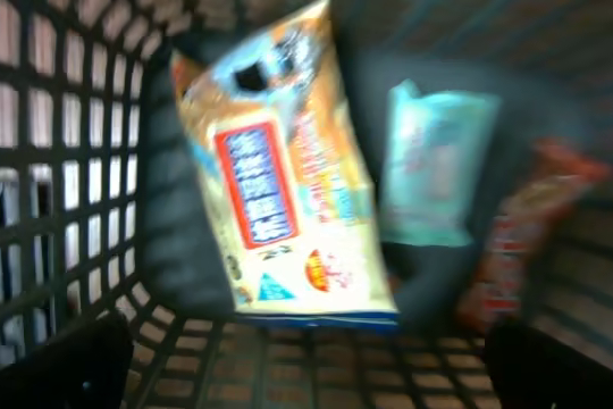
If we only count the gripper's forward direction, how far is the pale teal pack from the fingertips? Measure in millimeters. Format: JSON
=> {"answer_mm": 198}
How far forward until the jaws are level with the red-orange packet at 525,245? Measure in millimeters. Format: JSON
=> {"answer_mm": 196}
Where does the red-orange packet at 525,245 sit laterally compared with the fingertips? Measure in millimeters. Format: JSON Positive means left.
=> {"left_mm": -188}
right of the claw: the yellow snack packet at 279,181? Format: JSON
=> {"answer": false}
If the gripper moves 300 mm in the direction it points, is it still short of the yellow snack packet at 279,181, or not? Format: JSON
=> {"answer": false}
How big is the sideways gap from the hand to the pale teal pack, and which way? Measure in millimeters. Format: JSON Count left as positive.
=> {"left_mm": -100}
